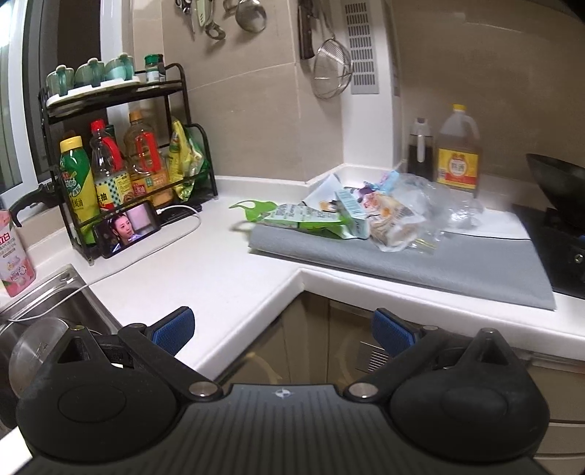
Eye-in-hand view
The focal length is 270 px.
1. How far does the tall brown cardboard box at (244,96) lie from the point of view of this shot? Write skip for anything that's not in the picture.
skip
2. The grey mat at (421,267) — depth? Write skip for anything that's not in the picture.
Approx. 349 mm
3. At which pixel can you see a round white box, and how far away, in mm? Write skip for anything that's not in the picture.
skip
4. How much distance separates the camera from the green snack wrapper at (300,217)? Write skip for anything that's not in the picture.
Approx. 449 mm
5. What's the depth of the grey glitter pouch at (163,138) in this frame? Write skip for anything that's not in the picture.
skip
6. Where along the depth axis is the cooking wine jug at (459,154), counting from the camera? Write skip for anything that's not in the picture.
Approx. 604 mm
